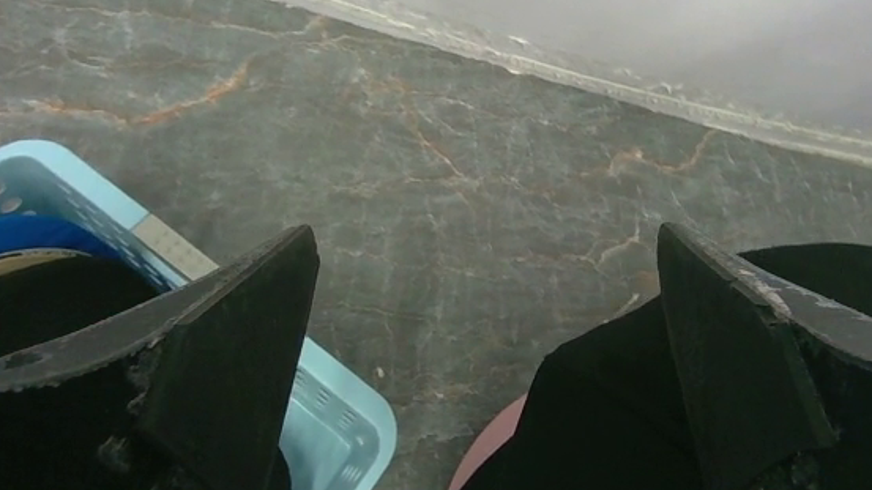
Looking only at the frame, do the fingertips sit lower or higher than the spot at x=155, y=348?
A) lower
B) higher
B
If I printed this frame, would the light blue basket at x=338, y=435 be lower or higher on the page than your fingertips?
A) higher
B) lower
B
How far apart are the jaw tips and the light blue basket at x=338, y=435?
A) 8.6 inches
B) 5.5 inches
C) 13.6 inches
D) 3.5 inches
A
